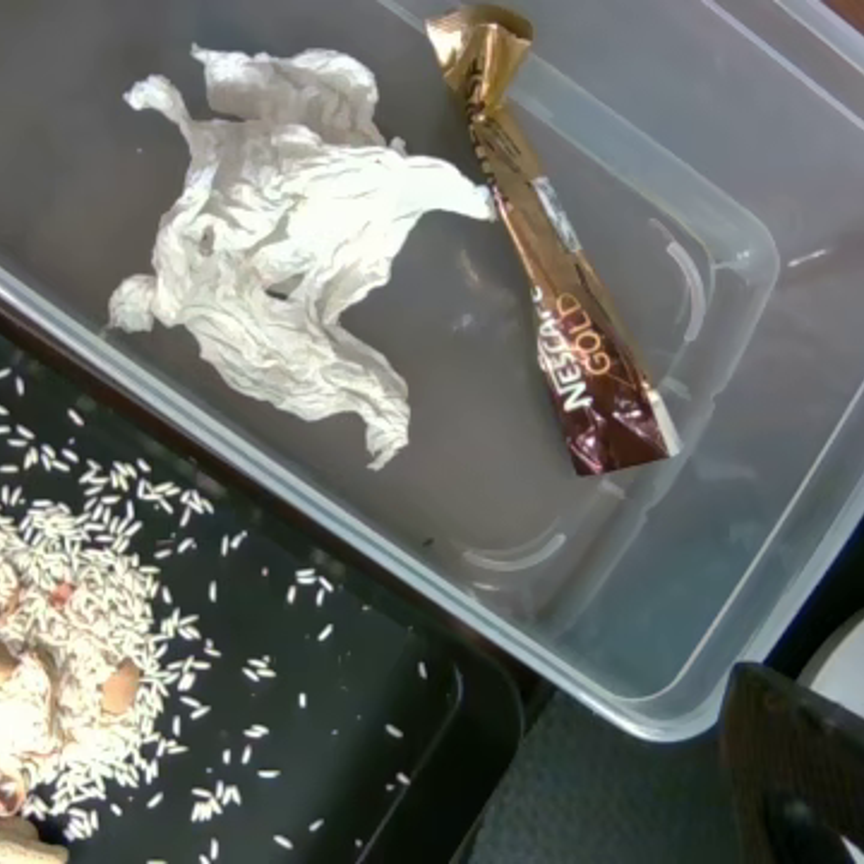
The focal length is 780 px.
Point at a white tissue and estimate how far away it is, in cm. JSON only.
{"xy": [306, 200], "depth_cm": 24.2}
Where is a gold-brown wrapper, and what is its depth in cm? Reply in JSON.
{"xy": [620, 433], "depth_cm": 27.0}
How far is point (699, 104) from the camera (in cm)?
26.1
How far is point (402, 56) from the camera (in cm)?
29.5
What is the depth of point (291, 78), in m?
0.26
